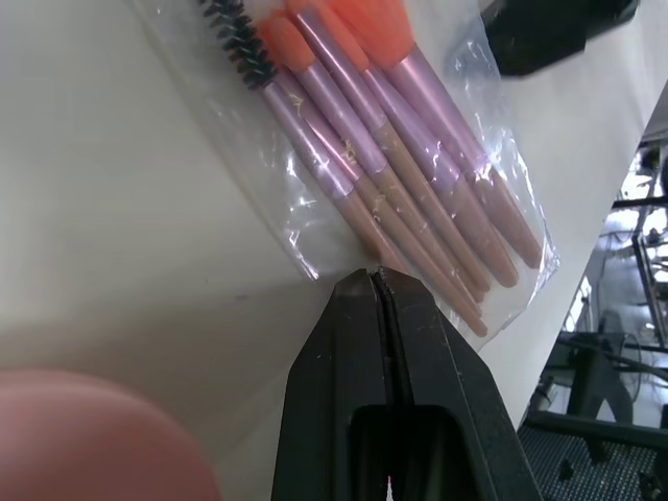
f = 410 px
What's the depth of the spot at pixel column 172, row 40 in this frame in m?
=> 0.074
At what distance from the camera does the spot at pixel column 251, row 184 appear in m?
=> 0.083
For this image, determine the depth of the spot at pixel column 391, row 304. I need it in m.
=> 0.078
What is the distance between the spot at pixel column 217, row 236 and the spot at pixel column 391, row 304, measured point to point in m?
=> 0.036
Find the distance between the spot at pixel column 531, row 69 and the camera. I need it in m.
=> 0.143
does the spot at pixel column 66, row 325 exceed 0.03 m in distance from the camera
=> Yes.
